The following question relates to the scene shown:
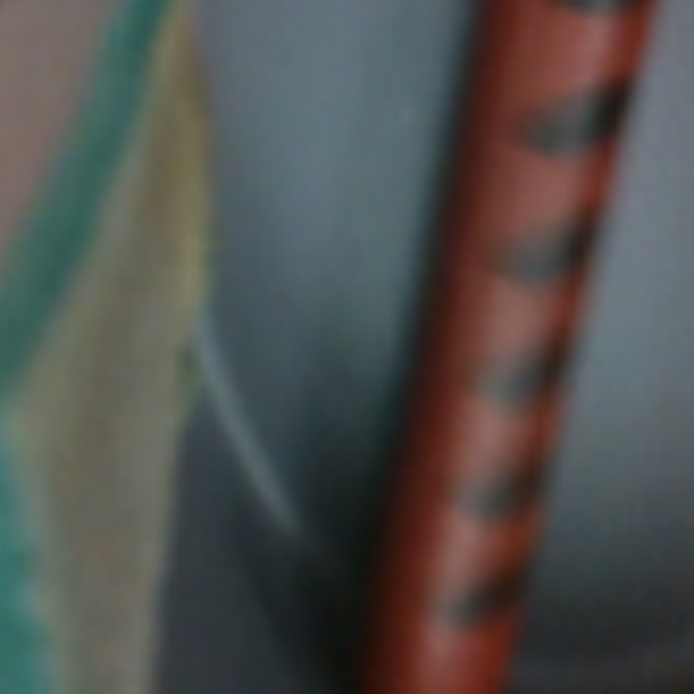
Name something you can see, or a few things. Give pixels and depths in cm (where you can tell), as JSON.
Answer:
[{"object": "sausage", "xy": [522, 280], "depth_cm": 14.6}, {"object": "grey pot", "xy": [313, 154]}]

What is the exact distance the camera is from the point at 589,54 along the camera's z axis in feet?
0.45

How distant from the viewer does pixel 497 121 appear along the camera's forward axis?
143 mm

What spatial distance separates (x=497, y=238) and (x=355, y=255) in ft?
0.10

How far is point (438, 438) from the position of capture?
0.15m

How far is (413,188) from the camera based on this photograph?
16.6 cm

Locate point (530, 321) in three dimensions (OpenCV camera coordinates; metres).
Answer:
(0.027, -0.003, 0.147)

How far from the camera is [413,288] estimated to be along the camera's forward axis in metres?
0.17

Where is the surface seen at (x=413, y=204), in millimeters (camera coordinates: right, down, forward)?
(11, -18, 167)

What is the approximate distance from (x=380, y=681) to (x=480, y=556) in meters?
0.03

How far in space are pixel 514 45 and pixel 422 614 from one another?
67mm

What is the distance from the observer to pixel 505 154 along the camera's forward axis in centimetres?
14.3

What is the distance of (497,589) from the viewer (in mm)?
159

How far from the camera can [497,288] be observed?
14.7 cm
